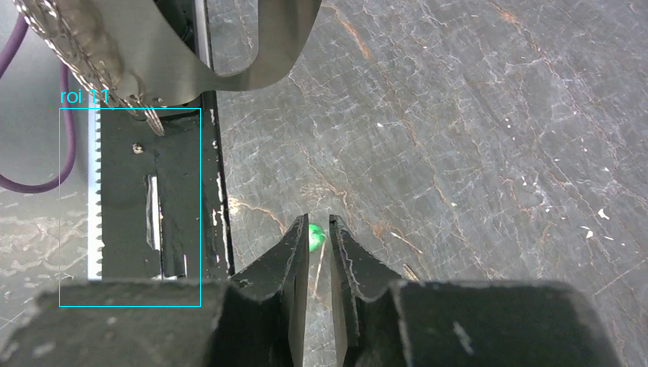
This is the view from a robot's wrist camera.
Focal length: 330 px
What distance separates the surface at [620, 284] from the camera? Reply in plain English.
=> It's about 29.5 centimeters away.
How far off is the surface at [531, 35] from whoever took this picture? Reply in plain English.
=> The camera is 36.1 centimeters from the surface at [531, 35].
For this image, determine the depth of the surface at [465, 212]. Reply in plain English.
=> About 31.1 centimeters.
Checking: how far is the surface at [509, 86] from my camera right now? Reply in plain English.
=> Estimated at 34.5 centimeters.
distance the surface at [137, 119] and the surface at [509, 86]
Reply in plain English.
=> They're about 38.4 centimeters apart.
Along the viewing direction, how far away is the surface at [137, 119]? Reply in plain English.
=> Estimated at 33.0 centimeters.
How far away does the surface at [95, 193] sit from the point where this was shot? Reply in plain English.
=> Looks like 31.4 centimeters.
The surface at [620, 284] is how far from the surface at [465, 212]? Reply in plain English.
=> The distance is about 14.8 centimeters.
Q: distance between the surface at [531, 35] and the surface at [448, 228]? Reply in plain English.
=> approx 24.0 centimeters
